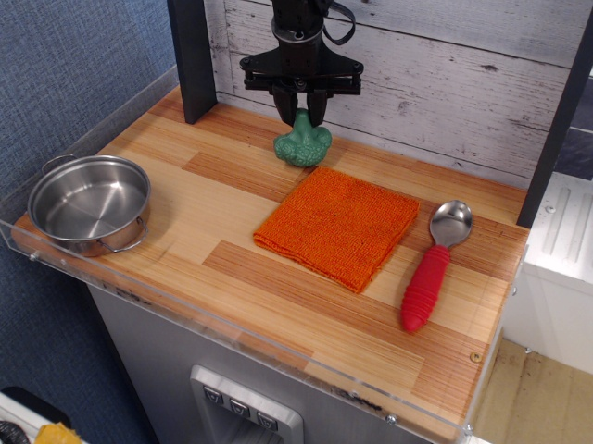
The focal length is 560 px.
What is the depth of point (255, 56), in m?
0.479
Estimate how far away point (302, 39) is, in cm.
42.3
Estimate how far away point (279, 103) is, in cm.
49.5
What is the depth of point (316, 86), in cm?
47.8
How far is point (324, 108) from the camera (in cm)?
49.6
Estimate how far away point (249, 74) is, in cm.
48.4
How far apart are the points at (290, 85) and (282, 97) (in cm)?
1.3
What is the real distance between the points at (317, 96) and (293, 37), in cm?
6.9
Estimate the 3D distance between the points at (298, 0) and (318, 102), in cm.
10.7
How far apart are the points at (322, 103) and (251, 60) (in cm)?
7.1
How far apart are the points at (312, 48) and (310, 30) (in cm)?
1.7
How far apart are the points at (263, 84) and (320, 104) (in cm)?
5.2
